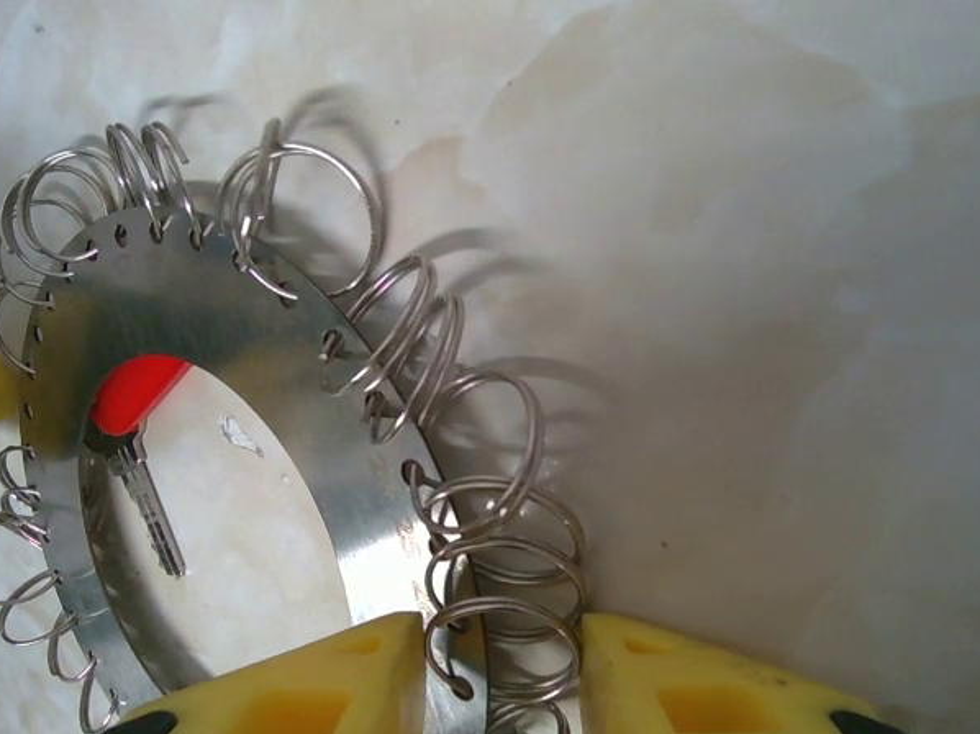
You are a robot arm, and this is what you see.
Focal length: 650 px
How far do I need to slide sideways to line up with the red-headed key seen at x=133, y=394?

left: 8 centimeters

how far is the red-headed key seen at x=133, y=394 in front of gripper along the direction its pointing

5 centimeters

